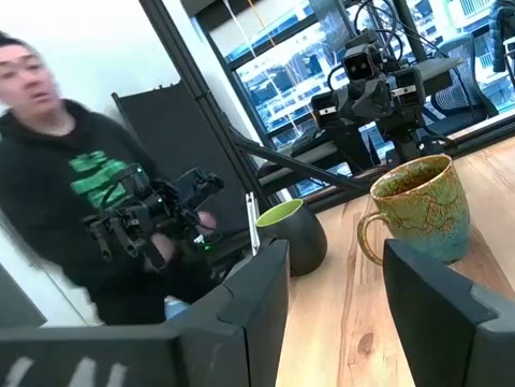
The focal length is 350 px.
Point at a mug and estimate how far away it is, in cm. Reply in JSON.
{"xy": [416, 194], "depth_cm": 37.0}
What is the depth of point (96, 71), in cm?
303.9
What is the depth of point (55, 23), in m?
2.845
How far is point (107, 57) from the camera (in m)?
3.164
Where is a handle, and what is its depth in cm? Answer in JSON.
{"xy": [377, 215], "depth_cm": 40.3}
